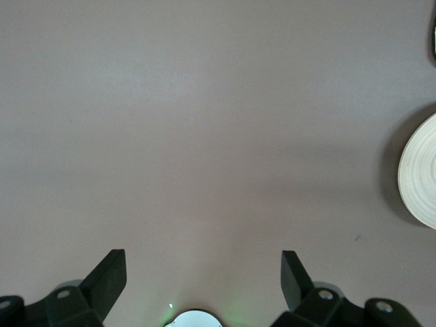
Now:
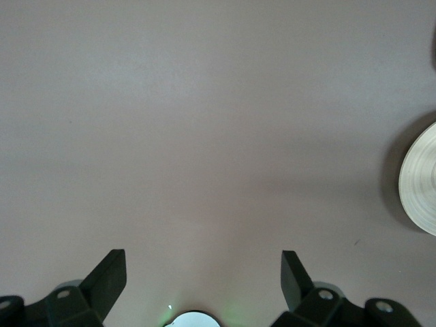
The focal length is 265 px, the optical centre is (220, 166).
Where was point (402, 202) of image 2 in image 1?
[402, 196]
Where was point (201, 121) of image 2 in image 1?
[199, 118]
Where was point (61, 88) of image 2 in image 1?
[61, 88]
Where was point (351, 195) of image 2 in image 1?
[350, 190]
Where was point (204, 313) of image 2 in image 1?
[205, 312]
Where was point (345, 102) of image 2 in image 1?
[342, 97]
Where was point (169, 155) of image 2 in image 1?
[168, 153]
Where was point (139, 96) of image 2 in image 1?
[137, 94]
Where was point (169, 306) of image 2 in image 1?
[170, 305]
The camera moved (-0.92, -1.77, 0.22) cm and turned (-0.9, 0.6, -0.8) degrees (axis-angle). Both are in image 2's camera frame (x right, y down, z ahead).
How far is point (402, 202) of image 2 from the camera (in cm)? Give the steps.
Same point in image 1: (402, 196)
Lens distortion: small
Without the rotation = (402, 196) rotated by (0.9, -0.6, 0.8) degrees = (397, 194)
Disparity in y = 194 - 202 = -8 px, too small to triangulate
Depth by eye: about 57.9 cm
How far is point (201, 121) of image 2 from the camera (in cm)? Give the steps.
Same point in image 1: (199, 118)
Lens distortion: small
Without the rotation = (199, 118) rotated by (0.9, -0.6, 0.8) degrees = (197, 113)
Disparity in y = 113 - 121 = -8 px, too small to triangulate
Depth by eye: about 59.9 cm
